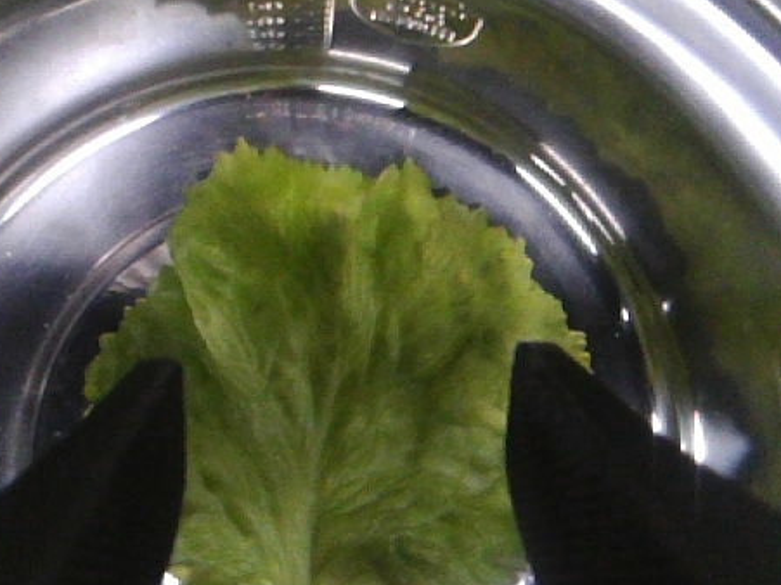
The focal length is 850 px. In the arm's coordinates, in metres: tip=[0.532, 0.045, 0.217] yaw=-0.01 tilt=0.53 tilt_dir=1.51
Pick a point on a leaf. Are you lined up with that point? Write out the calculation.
Leaf: at (345, 314)
Where the gripper would land: (333, 386)
Error right in the picture: about 0.002 m
Error up in the picture: about 0.013 m
Picture right, in the arm's axes = (cos(yaw), sin(yaw)) = (cos(-0.01), sin(-0.01)) = (1.000, -0.010)
Picture up, in the arm's axes = (-sin(yaw), cos(yaw)) = (0.010, 1.000)
Move = error right * picture right + error up * picture up = 0.002 * (1.000, -0.010) + 0.013 * (0.010, 1.000) = (0.002, 0.013) m
New position = tip + move = (0.532, 0.045) + (0.002, 0.013) = (0.534, 0.058) m
Distance to move = sqrt(0.002^2 + 0.013^2) = 0.013 m
Lined up (within 0.02 m)? 0.013 < 0.02, so yes
